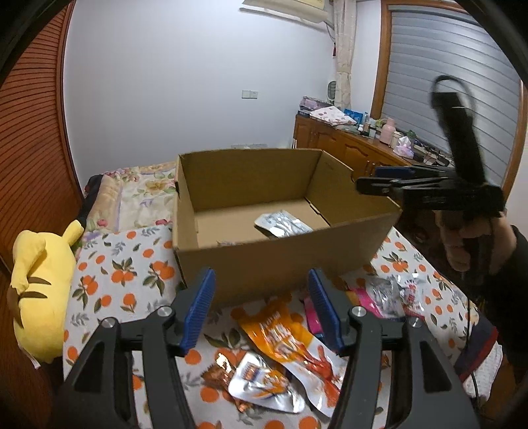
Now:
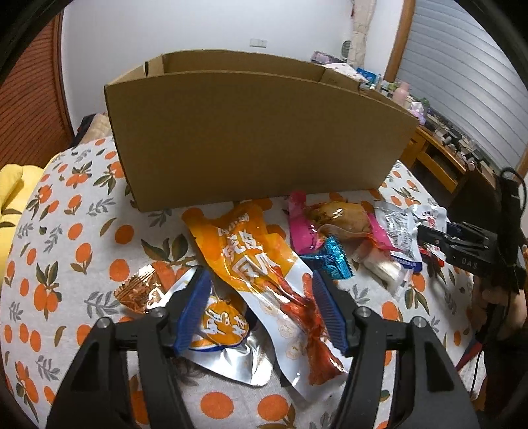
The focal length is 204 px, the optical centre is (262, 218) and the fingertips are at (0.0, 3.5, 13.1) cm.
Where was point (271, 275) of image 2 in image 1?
[298, 350]
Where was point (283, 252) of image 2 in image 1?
[304, 334]
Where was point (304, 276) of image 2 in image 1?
[318, 347]
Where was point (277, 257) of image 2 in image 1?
[301, 338]
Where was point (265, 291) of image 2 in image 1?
[296, 360]
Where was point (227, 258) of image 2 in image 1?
[270, 343]
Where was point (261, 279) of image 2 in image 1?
[293, 353]
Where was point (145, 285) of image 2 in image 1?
[223, 369]
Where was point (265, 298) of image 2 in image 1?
[296, 364]
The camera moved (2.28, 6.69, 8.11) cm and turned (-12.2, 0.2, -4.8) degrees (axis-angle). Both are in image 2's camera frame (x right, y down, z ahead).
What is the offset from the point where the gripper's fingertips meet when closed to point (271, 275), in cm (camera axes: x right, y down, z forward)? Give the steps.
Match in image 1: (298, 350)
Lens distortion: too large to triangulate
Depth: about 13.2 cm
Right of the camera = (x - centre x) * depth / focal length = (271 - 262) * 13.2 / 204 = 0.6 cm
Down from the camera = (y - centre y) * depth / focal length = (275 - 218) * 13.2 / 204 = 3.7 cm
Offset = (right, down, depth) - fingertips = (0.6, 3.7, 13.2) - (0.0, 3.5, 13.1) = (0.6, 0.2, 0.1) cm
Would the fingertips close on that exact spot? yes
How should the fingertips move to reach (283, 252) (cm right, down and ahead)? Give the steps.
Match in image 1: (304, 334)
Lens distortion: too large to triangulate
Depth: about 14.4 cm
Right of the camera = (x - centre x) * depth / focal length = (283 - 262) * 14.4 / 204 = 1.5 cm
Down from the camera = (y - centre y) * depth / focal length = (252 - 218) * 14.4 / 204 = 2.4 cm
Offset = (right, down, depth) - fingertips = (1.5, 2.4, 14.4) - (0.0, 3.5, 13.1) = (1.5, -1.1, 1.3) cm
Would the fingertips close on that exact spot? no
